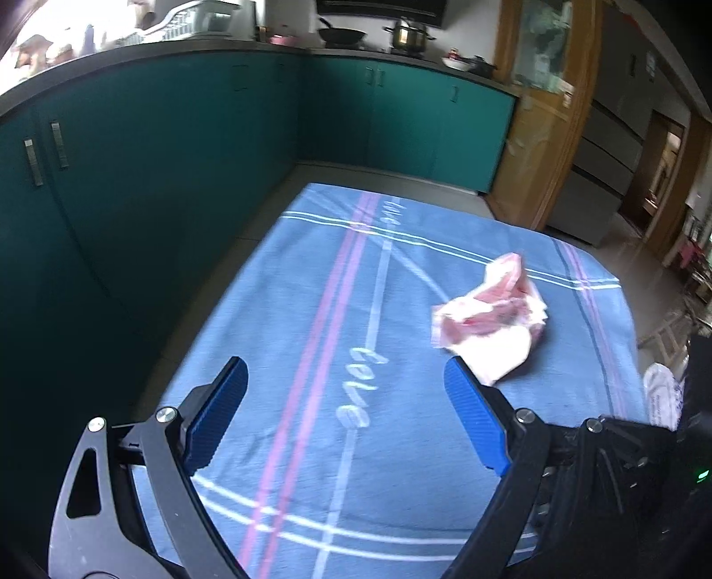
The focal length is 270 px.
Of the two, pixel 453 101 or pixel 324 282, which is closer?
pixel 324 282

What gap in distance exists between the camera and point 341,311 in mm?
245

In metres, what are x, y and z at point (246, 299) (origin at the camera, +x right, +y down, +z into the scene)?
(-0.092, 0.012, 0.244)

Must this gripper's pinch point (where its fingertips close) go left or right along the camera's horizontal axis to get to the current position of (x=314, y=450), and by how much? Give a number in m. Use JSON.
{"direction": "left", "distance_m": 0.020}

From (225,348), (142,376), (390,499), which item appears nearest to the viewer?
(390,499)

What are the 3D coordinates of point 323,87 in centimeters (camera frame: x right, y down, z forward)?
(-12.7, -118.3, 130.3)

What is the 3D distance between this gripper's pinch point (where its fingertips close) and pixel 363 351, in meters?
0.090

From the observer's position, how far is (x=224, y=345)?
0.208 m

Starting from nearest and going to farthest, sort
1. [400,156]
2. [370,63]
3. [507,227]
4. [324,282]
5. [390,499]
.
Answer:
[390,499], [324,282], [507,227], [370,63], [400,156]

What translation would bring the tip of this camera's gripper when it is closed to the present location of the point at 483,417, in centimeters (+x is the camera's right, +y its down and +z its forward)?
(4.5, 0.7, -5.8)

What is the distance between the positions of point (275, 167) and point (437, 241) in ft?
4.024

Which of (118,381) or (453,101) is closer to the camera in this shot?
(118,381)

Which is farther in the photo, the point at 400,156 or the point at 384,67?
the point at 400,156

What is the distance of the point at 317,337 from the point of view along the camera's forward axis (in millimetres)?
224

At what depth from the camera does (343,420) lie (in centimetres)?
17.5

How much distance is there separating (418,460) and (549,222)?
1.954 m

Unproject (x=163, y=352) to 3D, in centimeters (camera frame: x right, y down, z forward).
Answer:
(-54.5, 19.6, 67.8)

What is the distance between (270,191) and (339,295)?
1245 millimetres

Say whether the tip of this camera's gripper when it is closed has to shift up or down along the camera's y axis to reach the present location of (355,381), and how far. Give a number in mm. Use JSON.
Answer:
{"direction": "down", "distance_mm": 37}

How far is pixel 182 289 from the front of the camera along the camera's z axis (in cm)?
74.8

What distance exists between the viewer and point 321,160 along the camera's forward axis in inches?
65.21

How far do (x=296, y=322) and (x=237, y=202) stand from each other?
3.126ft

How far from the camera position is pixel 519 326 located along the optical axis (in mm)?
201

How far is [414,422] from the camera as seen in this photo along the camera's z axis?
177 millimetres

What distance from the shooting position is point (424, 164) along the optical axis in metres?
1.576

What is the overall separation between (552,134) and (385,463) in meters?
1.446
